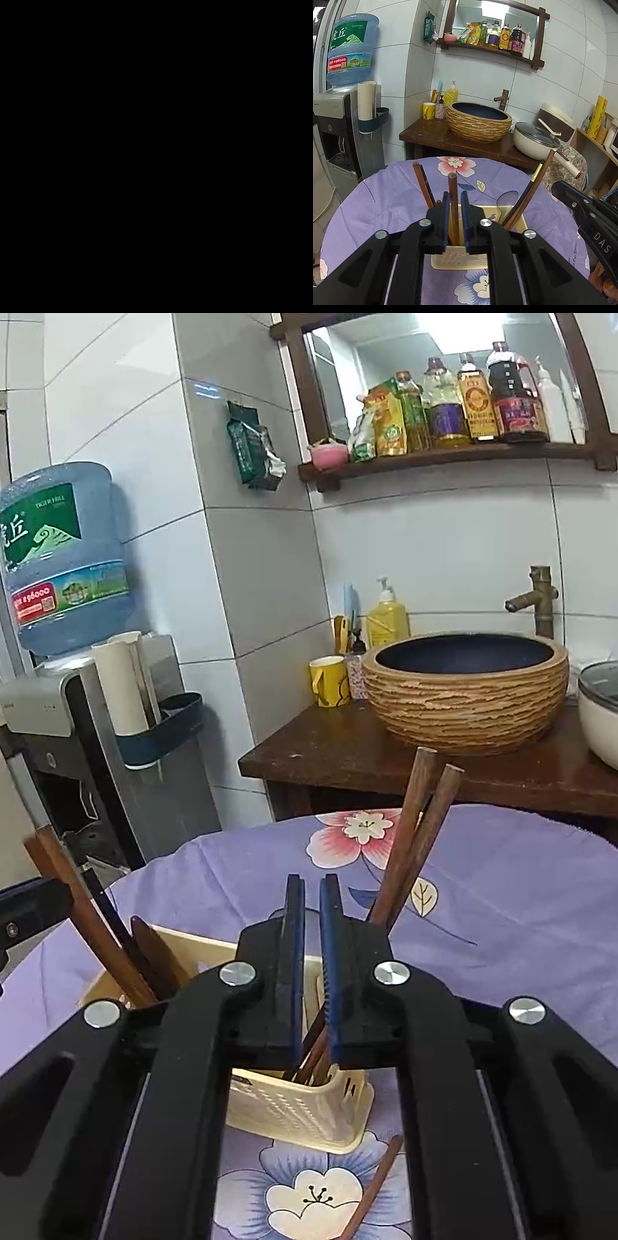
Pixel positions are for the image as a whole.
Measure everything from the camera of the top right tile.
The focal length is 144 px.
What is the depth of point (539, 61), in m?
0.708
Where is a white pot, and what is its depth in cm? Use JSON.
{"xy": [536, 140], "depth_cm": 60.9}
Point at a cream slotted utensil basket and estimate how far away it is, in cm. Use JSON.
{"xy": [480, 260], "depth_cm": 20.0}
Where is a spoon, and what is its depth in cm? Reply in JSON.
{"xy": [506, 199], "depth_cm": 20.1}
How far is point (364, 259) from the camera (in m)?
0.044
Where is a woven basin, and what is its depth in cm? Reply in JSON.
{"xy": [477, 124], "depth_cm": 65.3}
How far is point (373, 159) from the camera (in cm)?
78.1
